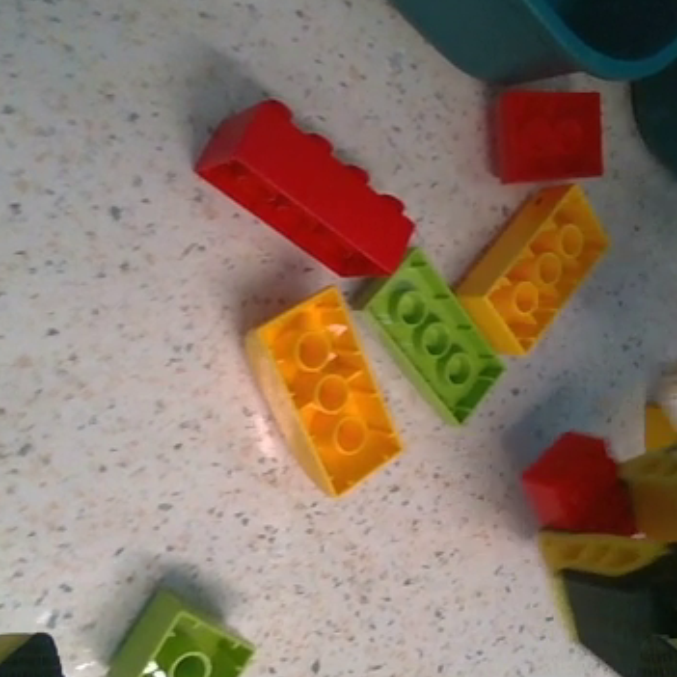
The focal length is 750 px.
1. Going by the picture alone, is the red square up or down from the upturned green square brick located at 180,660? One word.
up
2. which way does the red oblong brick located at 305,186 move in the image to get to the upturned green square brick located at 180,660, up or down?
down
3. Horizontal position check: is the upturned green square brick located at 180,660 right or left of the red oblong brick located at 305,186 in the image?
left
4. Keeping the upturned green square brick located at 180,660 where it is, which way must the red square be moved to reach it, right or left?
left
